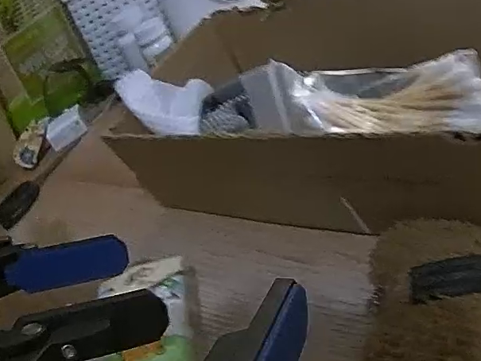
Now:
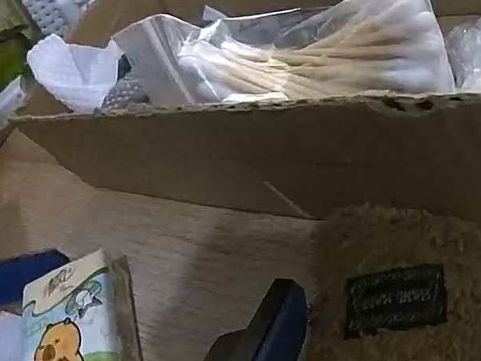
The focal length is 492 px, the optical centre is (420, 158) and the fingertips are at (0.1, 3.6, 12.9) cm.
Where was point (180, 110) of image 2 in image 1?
[285, 136]
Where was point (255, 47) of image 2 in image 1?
[343, 96]
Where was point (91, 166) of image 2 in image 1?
[174, 183]
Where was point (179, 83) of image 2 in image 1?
[284, 115]
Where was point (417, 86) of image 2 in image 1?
[469, 128]
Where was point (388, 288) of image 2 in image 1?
[444, 271]
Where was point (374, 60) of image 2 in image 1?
[435, 110]
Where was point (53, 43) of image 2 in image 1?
[140, 77]
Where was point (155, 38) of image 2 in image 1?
[273, 80]
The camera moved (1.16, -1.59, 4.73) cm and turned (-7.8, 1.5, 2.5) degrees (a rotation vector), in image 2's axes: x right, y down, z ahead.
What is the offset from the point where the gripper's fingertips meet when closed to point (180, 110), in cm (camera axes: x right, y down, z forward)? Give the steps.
Match in image 1: (285, 136)
Lens distortion: too large to triangulate
Depth ≈ 11.4 cm
Right of the camera ≈ -6.1 cm
Down from the camera ≈ -1.2 cm
From the fingertips = (right, down, depth) - fingertips = (-6.1, -1.2, 11.4) - (0.1, 3.6, 12.9) = (-6.2, -4.8, -1.5) cm
Between the fingers? no
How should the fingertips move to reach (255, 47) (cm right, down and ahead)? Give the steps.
Match in image 1: (343, 96)
Lens distortion: too large to triangulate
Depth ≈ 12.8 cm
Right of the camera ≈ -4.5 cm
Down from the camera ≈ -3.1 cm
From the fingertips = (right, down, depth) - fingertips = (-4.5, -3.1, 12.8) - (0.1, 3.6, 12.9) = (-4.6, -6.7, -0.1) cm
Between the fingers? no
